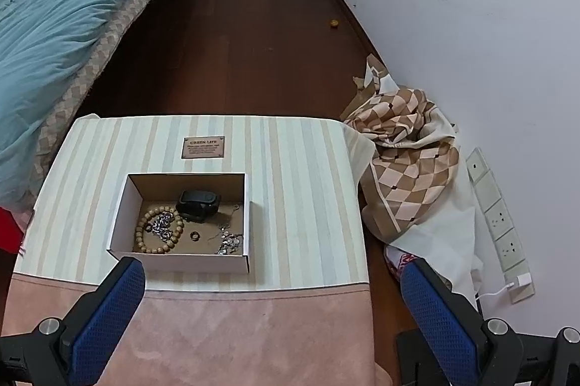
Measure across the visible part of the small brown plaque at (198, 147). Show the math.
Actual span ≈ 7.4 cm
Edge pixels: (183, 148), (224, 146)
Apparent span = √((224 - 183)² + (148 - 146)²) = 41 px
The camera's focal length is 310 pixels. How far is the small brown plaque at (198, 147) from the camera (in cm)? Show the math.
Distance = focal length · actual span / apparent span = 310 · 7.4 / 41 = 56.0 cm
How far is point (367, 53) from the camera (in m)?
1.52
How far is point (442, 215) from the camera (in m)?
0.77
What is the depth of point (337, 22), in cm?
168.7
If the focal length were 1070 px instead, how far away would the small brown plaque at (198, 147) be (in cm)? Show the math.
Distance = focal length · actual span / apparent span = 1070 · 7.4 / 41 = 193.1 cm
